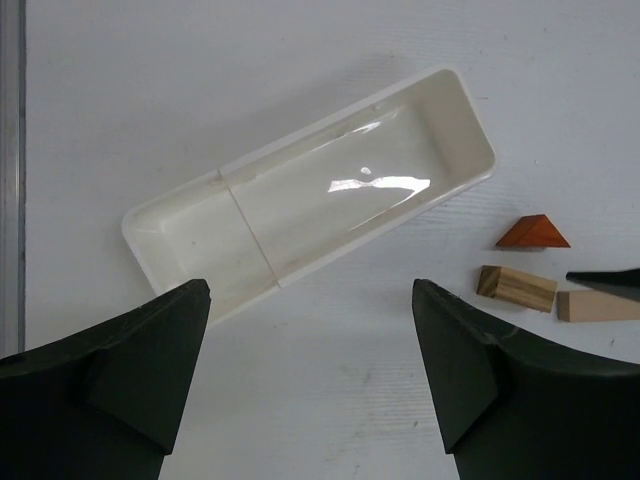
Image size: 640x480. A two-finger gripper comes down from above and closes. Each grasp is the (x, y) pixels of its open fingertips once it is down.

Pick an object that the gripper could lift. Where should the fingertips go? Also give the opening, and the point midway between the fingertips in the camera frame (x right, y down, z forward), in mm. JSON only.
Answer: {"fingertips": [[504, 313], [517, 260]], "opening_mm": 52, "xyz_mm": [178, 40, 370]}

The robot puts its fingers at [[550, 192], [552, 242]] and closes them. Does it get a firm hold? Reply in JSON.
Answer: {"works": false, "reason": "finger_hits_object"}

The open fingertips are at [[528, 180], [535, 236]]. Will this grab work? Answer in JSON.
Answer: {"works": false, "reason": "finger_hits_object"}

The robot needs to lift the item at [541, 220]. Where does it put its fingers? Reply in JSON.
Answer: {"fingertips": [[527, 257], [529, 205]]}

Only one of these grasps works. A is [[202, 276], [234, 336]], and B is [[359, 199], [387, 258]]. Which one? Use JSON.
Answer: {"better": "B", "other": "off_balance"}

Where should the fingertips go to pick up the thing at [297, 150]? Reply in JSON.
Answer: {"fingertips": [[285, 129], [302, 163]]}

